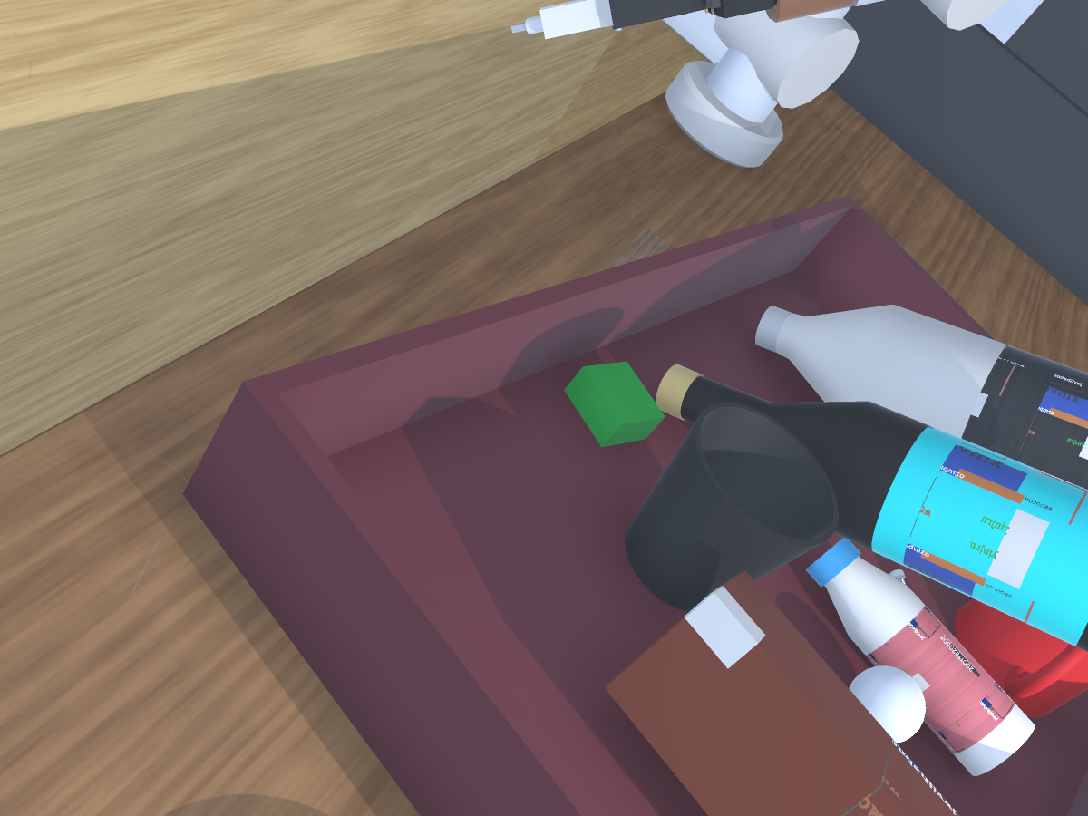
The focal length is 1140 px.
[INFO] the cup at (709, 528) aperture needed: 7.8 centimetres.
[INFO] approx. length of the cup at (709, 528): 10.9 centimetres.
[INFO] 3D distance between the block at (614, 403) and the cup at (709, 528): 12.1 centimetres.
